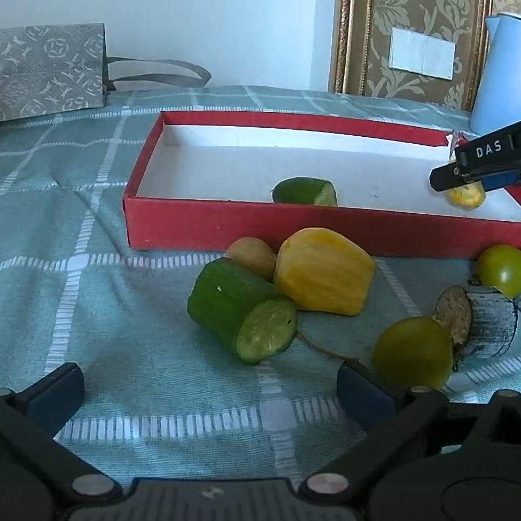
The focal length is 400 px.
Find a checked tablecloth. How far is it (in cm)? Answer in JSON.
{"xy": [27, 247], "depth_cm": 23.4}
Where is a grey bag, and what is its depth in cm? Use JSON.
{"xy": [18, 69], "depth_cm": 43.0}
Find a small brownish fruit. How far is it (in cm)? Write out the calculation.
Pixel: (252, 255)
Edges: (233, 242), (275, 266)
Size in pixels = sqrt((275 - 233)**2 + (266 - 242)**2) = 48 px
Physical size ~ 2.4 cm
Depth = focal length * physical size / size in pixels = 400 * 2.4 / 48 = 20.0 cm
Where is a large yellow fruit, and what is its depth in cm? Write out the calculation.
Pixel: (322, 271)
Edges: (311, 311), (335, 232)
Size in pixels = sqrt((335 - 311)**2 + (311 - 232)**2) = 83 px
Physical size ~ 4.0 cm
Depth = focal length * physical size / size in pixels = 400 * 4.0 / 83 = 19.3 cm
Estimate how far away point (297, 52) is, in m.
0.74
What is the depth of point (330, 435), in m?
0.14
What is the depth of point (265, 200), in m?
0.28
